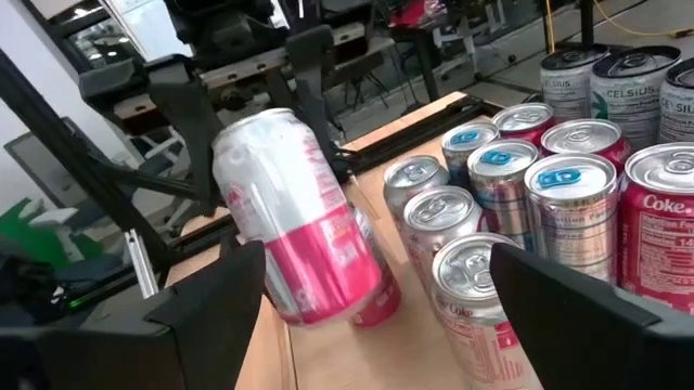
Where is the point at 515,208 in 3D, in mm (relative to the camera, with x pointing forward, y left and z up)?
(267, -123, -10)

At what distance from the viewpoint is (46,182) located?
252.1cm

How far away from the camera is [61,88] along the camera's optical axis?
2759 mm

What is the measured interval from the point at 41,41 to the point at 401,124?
3.341 metres

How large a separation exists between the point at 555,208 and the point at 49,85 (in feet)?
11.922

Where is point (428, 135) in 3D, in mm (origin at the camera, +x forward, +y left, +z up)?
(743, -158, 125)

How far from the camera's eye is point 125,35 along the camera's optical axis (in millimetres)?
2912

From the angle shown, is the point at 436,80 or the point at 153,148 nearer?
the point at 153,148

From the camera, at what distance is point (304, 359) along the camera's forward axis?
1.155ft

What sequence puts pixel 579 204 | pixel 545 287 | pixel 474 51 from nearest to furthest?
pixel 545 287
pixel 579 204
pixel 474 51

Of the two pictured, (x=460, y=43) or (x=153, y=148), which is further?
(x=460, y=43)

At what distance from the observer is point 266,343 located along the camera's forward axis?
0.449 m

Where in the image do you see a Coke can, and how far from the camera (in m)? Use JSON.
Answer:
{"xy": [662, 206], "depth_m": 0.207}

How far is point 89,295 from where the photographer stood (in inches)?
27.73

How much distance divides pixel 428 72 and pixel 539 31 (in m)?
1.678

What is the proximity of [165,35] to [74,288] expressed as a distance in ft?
9.217

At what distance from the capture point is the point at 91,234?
2.648 metres

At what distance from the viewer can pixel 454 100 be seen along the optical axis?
0.864 m
